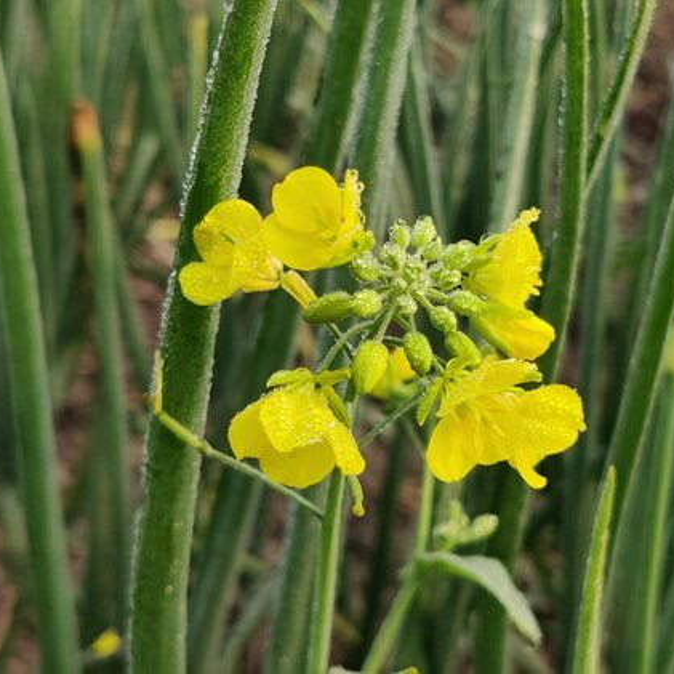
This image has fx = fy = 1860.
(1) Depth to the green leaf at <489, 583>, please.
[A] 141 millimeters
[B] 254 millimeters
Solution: [B]
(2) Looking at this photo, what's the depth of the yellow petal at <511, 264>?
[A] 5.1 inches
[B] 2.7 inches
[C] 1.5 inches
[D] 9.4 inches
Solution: [D]
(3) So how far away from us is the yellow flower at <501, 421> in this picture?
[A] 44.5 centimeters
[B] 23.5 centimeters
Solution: [B]
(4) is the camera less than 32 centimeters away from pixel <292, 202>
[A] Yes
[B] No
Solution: [A]
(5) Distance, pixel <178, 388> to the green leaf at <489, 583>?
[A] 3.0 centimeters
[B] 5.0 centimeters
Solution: [B]
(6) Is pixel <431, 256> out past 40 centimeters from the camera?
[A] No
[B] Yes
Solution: [A]
